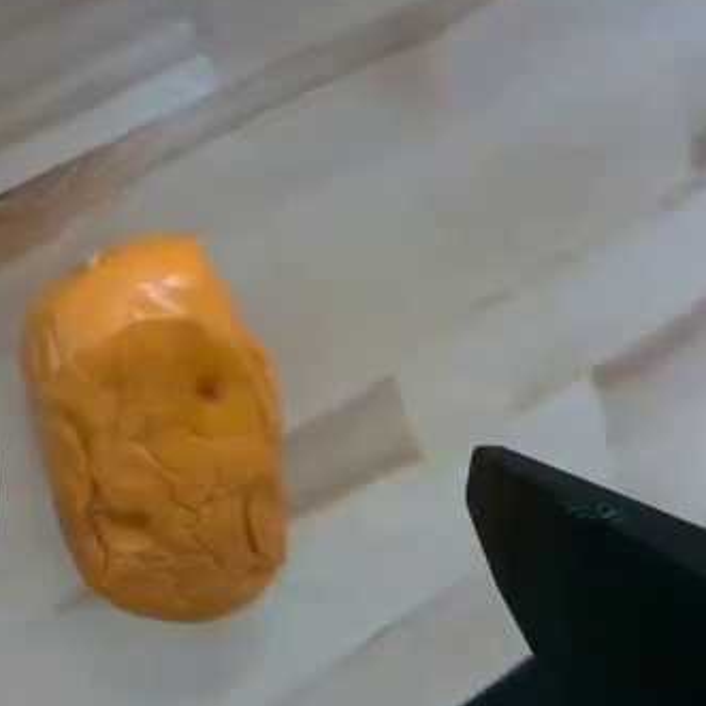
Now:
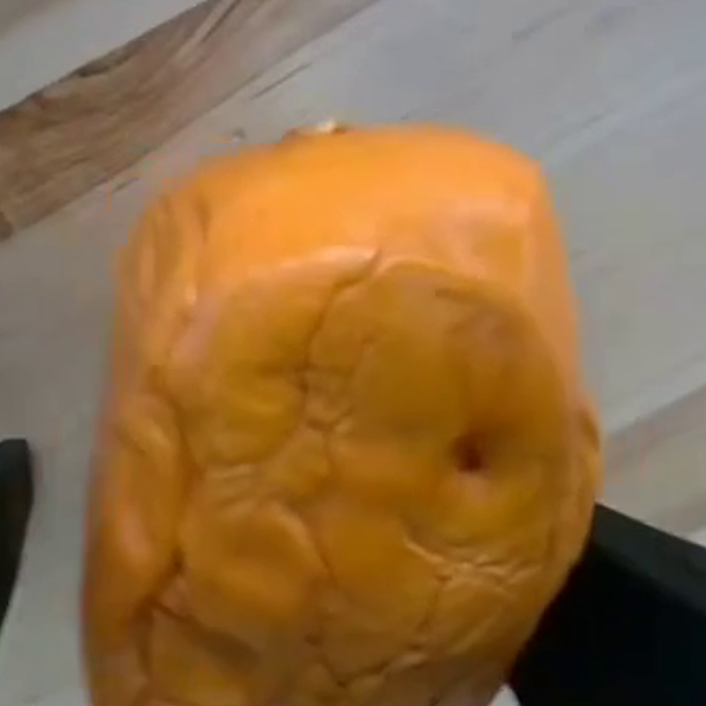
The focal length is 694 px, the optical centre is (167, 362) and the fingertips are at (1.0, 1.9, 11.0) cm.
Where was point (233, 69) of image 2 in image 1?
[86, 197]
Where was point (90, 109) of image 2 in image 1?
[2, 219]
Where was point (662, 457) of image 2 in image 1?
[355, 428]
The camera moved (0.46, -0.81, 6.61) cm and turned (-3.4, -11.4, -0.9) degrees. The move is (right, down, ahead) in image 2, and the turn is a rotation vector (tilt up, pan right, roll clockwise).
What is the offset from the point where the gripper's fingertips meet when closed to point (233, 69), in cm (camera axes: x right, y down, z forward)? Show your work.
Match in image 1: (86, 197)
Lens distortion: small
Corrected for the turn = (86, 197) rotated by (3.4, 11.4, 0.9) degrees = (227, 153)
Parallax in y = 153 − 69 = 84 px
Pixels from centre = 153 − 362 = -209 px
Depth = (focal length × move down − pixels from centre × move ahead) ÷ parallax = (694 × (-0.81) − (-209) × 6.61) ÷ 84 = (-562.14 − (-1381.49)) ÷ 84 = 819.35 ÷ 84 = 9.8 cm
Right of the camera = (x − centre x) × depth ÷ focal length = (233 − 167) × 9.8 ÷ 694 = 0.9 cm
Down from the camera = (y − centre y) × depth ÷ focal length = (69 − 362) × 9.8 ÷ 694 = -4.1 cm
From the fingertips = (right, down, depth) − fingertips = (0.9, -4.1, 9.8) − (1.0, 1.9, 11.0) = (-0.1, -6.0, -1.2) cm
Would closing now pinch that exact spot? no
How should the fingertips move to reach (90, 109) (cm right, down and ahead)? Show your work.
Match in image 1: (2, 219)
Lens distortion: small
Corrected for the turn = (2, 219) rotated by (3.4, 11.4, 0.9) degrees = (144, 178)
Parallax in y = 178 − 109 = 69 px
Pixels from centre = 178 − 362 = -184 px
Depth = (focal length × move down − pixels from centre × move ahead) ÷ parallax = (694 × (-0.81) − (-184) × 6.61) ÷ 69 = (-562.14 − (-1216.24)) ÷ 69 = 654.1 ÷ 69 = 9.5 cm
Right of the camera = (x − centre x) × depth ÷ focal length = (90 − 167) × 9.5 ÷ 694 = -1.1 cm
Down from the camera = (y − centre y) × depth ÷ focal length = (109 − 362) × 9.5 ÷ 694 = -3.5 cm
From the fingertips = (right, down, depth) − fingertips = (-1.1, -3.5, 9.5) − (1.0, 1.9, 11.0) = (-2.1, -5.4, -1.5) cm
Would closing now pinch that exact spot? no
